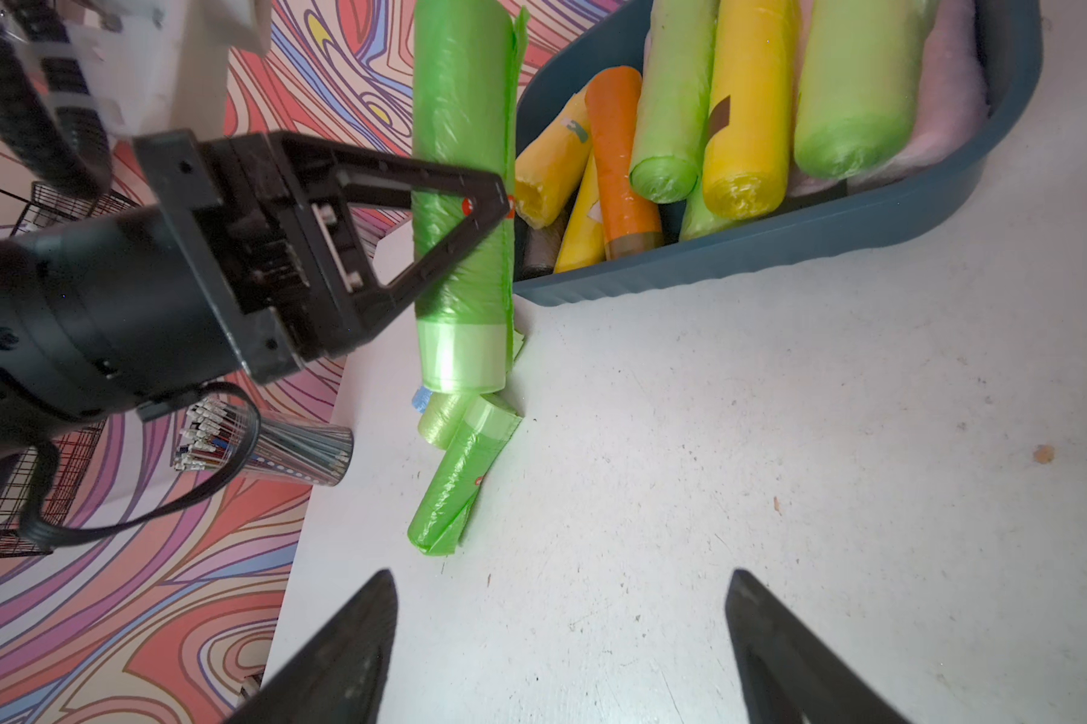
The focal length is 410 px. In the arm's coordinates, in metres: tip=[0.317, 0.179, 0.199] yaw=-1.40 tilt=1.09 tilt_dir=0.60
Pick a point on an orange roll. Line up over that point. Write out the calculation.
Orange roll: pixel (630, 215)
Going straight down, the gripper lands at: (772, 589)
Offset right in the picture ≈ -0.033 m
Offset up in the picture ≈ 0.233 m
Picture right, in the arm's axes = (cos(yaw), sin(yaw)) = (cos(-1.40), sin(-1.40)) = (0.170, -0.985)
Picture up, in the arm's axes = (-sin(yaw), cos(yaw)) = (0.985, 0.170)
Move = offset right × picture right + offset up × picture up = -0.033 × (0.170, -0.985) + 0.233 × (0.985, 0.170) = (0.224, 0.072) m
Target = tip + move = (0.317, 0.179) + (0.224, 0.072) = (0.541, 0.251) m
Distance to move = √(0.224² + 0.072²) = 0.235 m
Lined up to begin with (within 0.02 m)? 0.235 ≥ 0.02, so no
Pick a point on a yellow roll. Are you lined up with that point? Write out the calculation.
Yellow roll: pixel (549, 164)
Going straight down, the gripper lands at: (772, 589)
Offset right in the picture ≈ -0.095 m
Offset up in the picture ≈ 0.310 m
Picture right, in the arm's axes = (cos(yaw), sin(yaw)) = (cos(-1.40), sin(-1.40)) = (0.170, -0.985)
Picture up, in the arm's axes = (-sin(yaw), cos(yaw)) = (0.985, 0.170)
Move = offset right × picture right + offset up × picture up = -0.095 × (0.170, -0.985) + 0.310 × (0.985, 0.170) = (0.289, 0.146) m
Target = tip + move = (0.317, 0.179) + (0.289, 0.146) = (0.606, 0.325) m
Distance to move = √(0.289² + 0.146²) = 0.324 m
Lined up (within 0.02 m)? 0.324 ≥ 0.02, so no
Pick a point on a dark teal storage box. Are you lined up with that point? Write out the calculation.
Dark teal storage box: pixel (883, 217)
Going straight down, the gripper lands at: (772, 589)
Offset right in the picture ≈ 0.099 m
Offset up in the picture ≈ 0.151 m
Picture right, in the arm's axes = (cos(yaw), sin(yaw)) = (cos(-1.40), sin(-1.40)) = (0.170, -0.985)
Picture up, in the arm's axes = (-sin(yaw), cos(yaw)) = (0.985, 0.170)
Move = offset right × picture right + offset up × picture up = 0.099 × (0.170, -0.985) + 0.151 × (0.985, 0.170) = (0.166, -0.072) m
Target = tip + move = (0.317, 0.179) + (0.166, -0.072) = (0.483, 0.107) m
Distance to move = √(0.166² + (-0.072)²) = 0.181 m
Lined up (within 0.02 m)? 0.181 ≥ 0.02, so no
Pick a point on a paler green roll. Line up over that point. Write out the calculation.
Paler green roll: pixel (468, 38)
Going straight down, the gripper lands at: (772, 589)
Offset right in the picture ≈ -0.016 m
Offset up in the picture ≈ 0.178 m
Picture right, in the arm's axes = (cos(yaw), sin(yaw)) = (cos(-1.40), sin(-1.40)) = (0.170, -0.985)
Picture up, in the arm's axes = (-sin(yaw), cos(yaw)) = (0.985, 0.170)
Move = offset right × picture right + offset up × picture up = -0.016 × (0.170, -0.985) + 0.178 × (0.985, 0.170) = (0.173, 0.046) m
Target = tip + move = (0.317, 0.179) + (0.173, 0.046) = (0.490, 0.225) m
Distance to move = √(0.173² + 0.046²) = 0.179 m
Lined up to begin with (within 0.02 m)? 0.179 ≥ 0.02, so no
